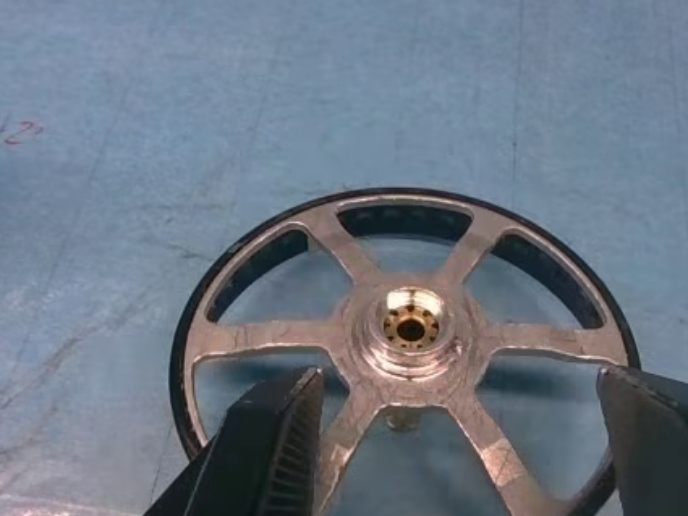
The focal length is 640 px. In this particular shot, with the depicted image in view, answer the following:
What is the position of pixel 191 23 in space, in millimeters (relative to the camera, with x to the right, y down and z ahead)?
(-51, -79, 228)

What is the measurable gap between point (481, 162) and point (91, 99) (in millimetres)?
122

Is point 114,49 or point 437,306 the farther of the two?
point 114,49

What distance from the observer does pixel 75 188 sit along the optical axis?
0.611ft

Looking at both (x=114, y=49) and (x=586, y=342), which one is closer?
(x=586, y=342)

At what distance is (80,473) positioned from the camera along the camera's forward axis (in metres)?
0.14

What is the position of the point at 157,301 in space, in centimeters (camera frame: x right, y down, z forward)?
(-4.7, 1.2, 16.7)

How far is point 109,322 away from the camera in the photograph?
16.3cm

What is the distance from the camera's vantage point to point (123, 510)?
0.447 feet

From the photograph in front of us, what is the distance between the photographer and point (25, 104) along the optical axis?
204mm

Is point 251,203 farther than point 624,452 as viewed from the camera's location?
Yes

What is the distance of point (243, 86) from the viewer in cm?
21.2

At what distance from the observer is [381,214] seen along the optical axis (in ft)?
0.53

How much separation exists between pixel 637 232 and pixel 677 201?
20 mm

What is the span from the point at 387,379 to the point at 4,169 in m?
0.13

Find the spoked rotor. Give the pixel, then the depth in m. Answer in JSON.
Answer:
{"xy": [403, 382], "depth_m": 0.127}

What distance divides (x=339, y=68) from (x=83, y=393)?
13.1 centimetres

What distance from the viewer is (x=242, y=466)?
71 mm
